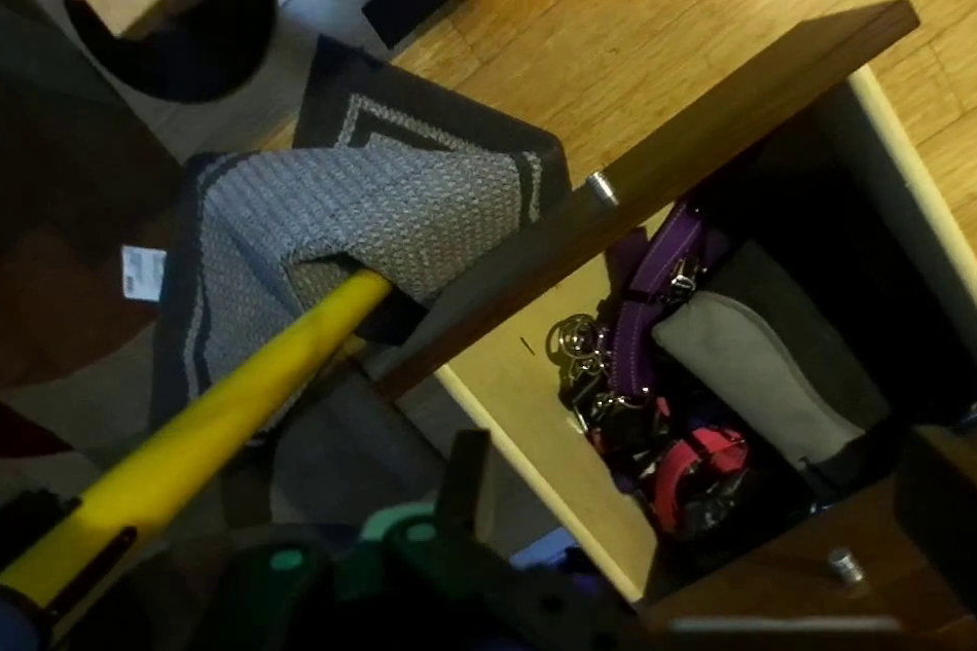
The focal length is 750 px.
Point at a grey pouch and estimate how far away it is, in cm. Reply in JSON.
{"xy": [751, 337], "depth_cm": 53.6}
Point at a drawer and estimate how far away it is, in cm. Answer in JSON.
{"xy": [532, 286], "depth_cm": 43.1}
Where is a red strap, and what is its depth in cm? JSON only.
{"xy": [724, 454], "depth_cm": 58.7}
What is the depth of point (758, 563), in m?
0.47
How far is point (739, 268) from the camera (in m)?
0.54
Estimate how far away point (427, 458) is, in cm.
163.1
